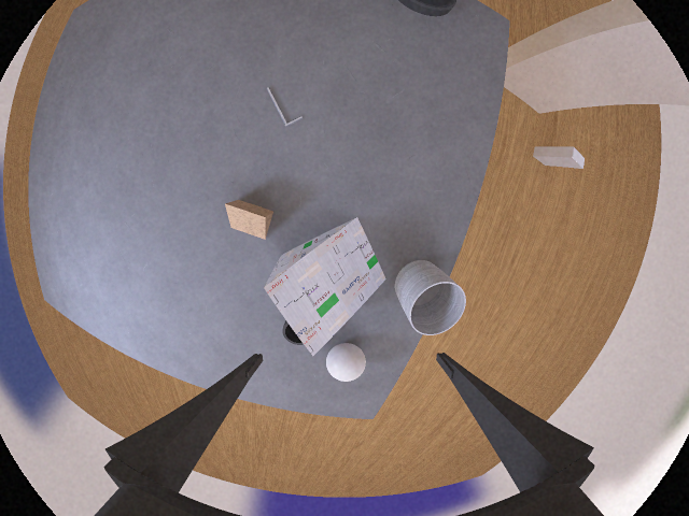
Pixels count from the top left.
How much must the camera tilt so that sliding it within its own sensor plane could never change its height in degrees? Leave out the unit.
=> 20
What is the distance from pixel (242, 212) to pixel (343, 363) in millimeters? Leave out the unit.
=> 224
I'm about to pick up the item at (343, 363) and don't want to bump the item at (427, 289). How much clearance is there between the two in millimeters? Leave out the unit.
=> 86
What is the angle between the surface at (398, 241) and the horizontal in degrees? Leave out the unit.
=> 0
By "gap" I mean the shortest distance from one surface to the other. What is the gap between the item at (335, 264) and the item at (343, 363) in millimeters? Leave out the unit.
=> 54
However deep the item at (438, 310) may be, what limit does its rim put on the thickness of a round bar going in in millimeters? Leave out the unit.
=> 67
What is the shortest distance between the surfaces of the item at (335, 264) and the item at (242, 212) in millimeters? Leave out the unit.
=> 28
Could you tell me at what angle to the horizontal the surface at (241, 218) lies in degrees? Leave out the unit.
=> 48
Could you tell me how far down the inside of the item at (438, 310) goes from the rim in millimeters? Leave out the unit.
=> 66
